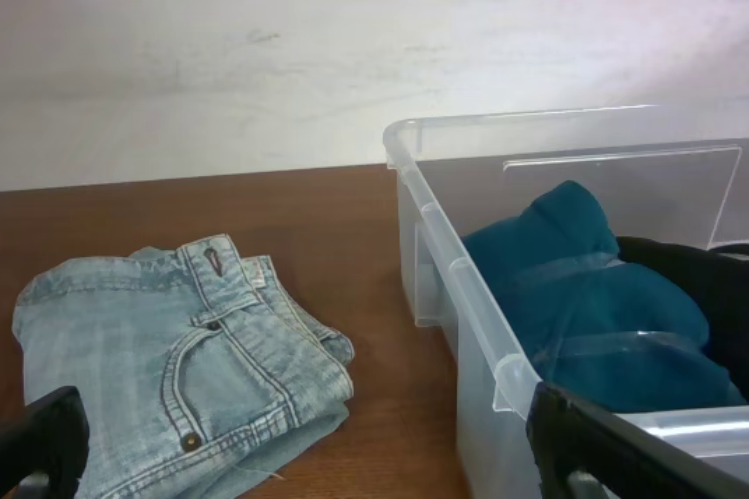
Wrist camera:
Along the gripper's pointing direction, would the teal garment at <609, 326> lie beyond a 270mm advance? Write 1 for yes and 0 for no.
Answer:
0
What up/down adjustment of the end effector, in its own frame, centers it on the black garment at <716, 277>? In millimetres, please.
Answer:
Down by 71mm.
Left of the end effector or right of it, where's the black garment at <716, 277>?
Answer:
Right.
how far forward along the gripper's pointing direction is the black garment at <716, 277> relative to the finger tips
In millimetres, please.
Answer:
Around 180mm.
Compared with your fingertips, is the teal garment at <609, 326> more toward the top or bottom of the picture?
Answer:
Top.
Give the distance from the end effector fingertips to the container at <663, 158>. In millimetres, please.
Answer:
Around 400mm.
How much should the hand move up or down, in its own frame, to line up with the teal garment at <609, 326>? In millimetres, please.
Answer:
Down by 76mm.
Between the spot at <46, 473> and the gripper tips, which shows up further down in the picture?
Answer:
The spot at <46, 473>.
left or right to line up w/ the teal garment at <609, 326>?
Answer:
Right.
